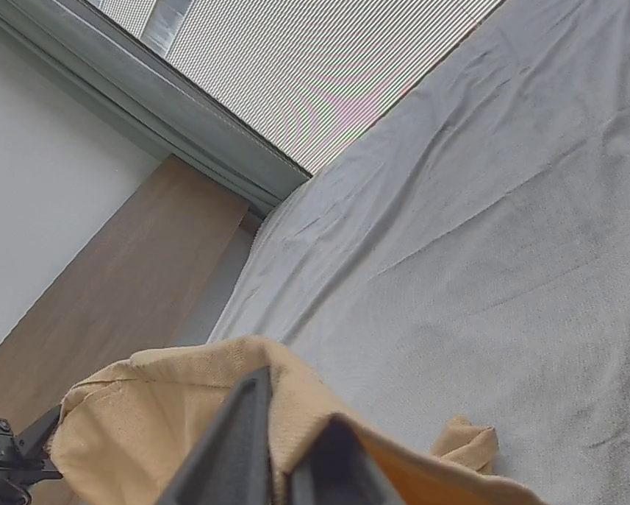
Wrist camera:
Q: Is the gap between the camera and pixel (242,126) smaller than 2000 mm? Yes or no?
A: yes
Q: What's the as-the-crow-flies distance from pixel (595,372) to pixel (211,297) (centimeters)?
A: That's roughly 117.0 cm.
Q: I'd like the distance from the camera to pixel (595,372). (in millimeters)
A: Close to 256 mm.
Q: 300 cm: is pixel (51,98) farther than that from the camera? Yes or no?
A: no
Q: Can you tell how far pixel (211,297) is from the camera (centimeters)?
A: Close to 128.1 cm.
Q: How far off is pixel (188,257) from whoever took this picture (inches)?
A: Estimated at 50.8 in.
